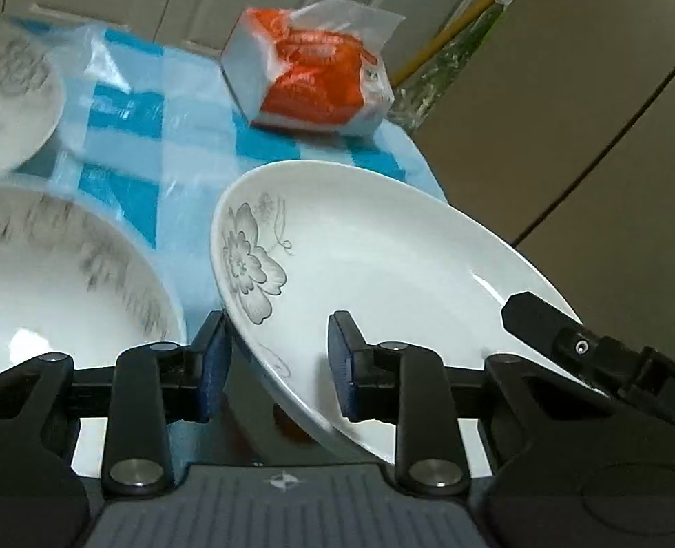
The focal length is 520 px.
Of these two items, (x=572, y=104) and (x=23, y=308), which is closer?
(x=23, y=308)

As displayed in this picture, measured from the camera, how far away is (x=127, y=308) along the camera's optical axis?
0.16 m

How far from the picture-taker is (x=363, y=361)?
0.370 ft

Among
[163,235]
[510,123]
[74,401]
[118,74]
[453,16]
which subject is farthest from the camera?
[453,16]

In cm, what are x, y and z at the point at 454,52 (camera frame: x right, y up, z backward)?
(30.5, 54.8, -118.4)

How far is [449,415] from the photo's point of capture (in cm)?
8.1

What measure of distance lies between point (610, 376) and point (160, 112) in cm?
26.9

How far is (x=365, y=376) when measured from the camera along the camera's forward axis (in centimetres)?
10.9

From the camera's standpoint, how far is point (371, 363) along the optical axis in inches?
4.43

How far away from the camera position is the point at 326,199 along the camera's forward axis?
207mm

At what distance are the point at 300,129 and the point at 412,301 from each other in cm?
17.8

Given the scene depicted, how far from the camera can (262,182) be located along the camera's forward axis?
0.18m

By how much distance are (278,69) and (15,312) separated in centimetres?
21.6

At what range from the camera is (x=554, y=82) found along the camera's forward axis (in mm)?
693

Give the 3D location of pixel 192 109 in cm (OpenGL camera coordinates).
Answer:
(-8.9, 10.0, -29.5)

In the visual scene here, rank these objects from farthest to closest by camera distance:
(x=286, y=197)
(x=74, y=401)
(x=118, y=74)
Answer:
(x=118, y=74), (x=286, y=197), (x=74, y=401)

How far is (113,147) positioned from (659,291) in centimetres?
59.3

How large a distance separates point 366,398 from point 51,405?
0.06 meters

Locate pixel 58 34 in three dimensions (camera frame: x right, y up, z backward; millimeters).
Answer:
(-180, 152, -270)

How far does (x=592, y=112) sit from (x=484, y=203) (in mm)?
240

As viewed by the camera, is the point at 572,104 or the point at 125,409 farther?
the point at 572,104

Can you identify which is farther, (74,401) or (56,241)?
(56,241)

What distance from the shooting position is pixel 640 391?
16.8 centimetres
